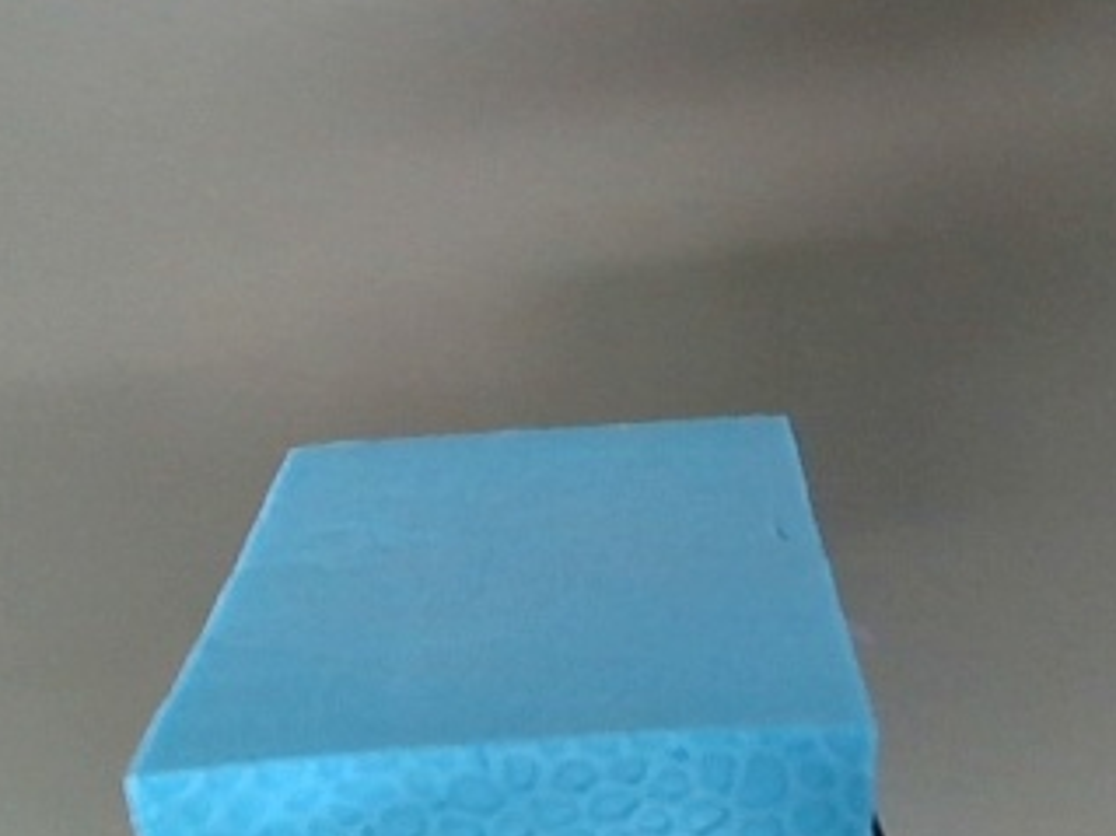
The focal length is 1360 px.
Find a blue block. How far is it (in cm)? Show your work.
Pixel: (505, 767)
Endpoints: (131, 776), (872, 776)
Size in the image = 872 - 131 = 741 px
True size ≈ 6.3 cm
Distance from the camera = focal length × true size / size in the image = 1360 × 6.3 / 741 = 11.6 cm
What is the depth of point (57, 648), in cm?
34.6
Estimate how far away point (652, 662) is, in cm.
12.9
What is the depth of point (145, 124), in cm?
28.9
